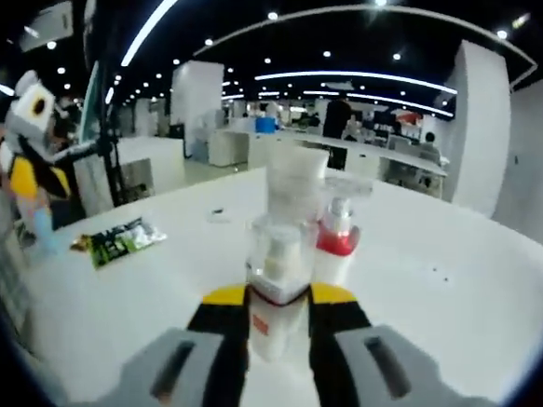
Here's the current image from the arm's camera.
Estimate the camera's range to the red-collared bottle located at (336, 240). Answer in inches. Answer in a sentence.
The distance between the lens and the red-collared bottle located at (336, 240) is 5.2 in.

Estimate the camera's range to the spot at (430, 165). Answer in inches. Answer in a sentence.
The distance between the lens and the spot at (430, 165) is 71.5 in.

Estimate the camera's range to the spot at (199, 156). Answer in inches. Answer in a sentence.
The distance between the lens and the spot at (199, 156) is 159.2 in.

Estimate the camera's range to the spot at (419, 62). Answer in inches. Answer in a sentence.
The distance between the lens and the spot at (419, 62) is 87.0 in.

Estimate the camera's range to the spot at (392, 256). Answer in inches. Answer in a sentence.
The distance between the lens and the spot at (392, 256) is 11.7 in.

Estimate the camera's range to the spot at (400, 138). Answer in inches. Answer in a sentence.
The distance between the lens and the spot at (400, 138) is 102.4 in.

